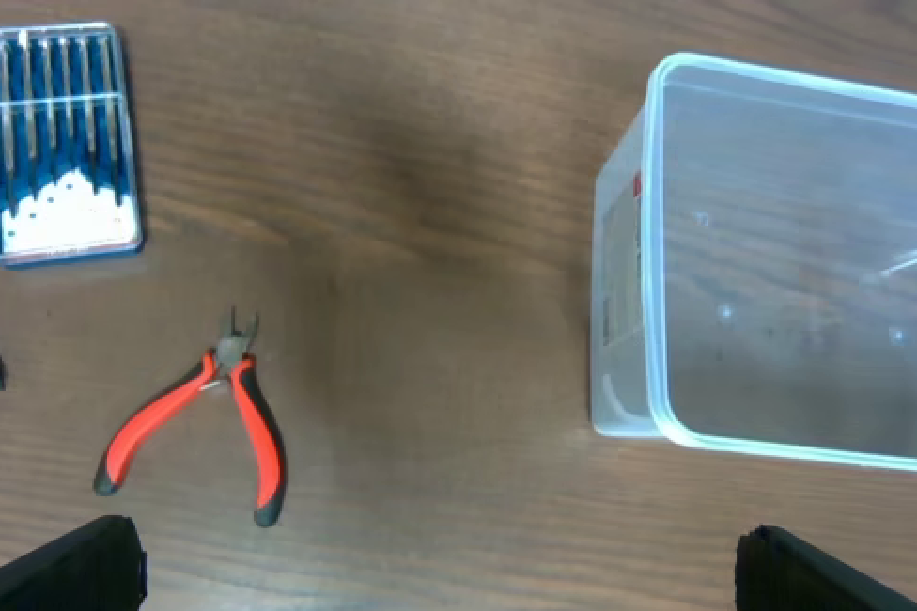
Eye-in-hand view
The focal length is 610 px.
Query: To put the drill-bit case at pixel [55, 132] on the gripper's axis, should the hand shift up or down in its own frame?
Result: Up.
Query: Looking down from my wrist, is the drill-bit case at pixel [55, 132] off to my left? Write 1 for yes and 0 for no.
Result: 1
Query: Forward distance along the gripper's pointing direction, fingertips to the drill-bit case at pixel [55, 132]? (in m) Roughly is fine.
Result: 0.27m.
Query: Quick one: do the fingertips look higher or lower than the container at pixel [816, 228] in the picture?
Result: Lower.
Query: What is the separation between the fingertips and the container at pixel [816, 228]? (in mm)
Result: 393mm.
